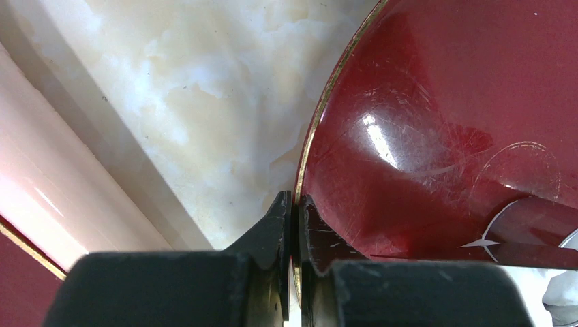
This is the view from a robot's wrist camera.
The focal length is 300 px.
The spot at [467, 246] or the spot at [450, 42], which one's closer? Answer: the spot at [450, 42]
Work out how far the spot at [70, 174] is from the camera's viewpoint. Report lengths in m. Answer: 0.105 m
Distance between the spot at [467, 246] and the spot at [514, 24] please
Report lengths in m. Answer: 0.129 m
Tell me how far it is between the spot at [181, 145] and the spot at [70, 174]. Report lengths in m. Answer: 0.044 m
What's the z-distance of the spot at [160, 110] from the camera? Report lengths in m. Answer: 0.132 m
What's the camera depth reading for the spot at [202, 152]? Report lengths in m. Answer: 0.140 m
What is the true 3D distance from the spot at [450, 42] to the spot at [160, 110]? Report lengths in m. Answer: 0.145 m
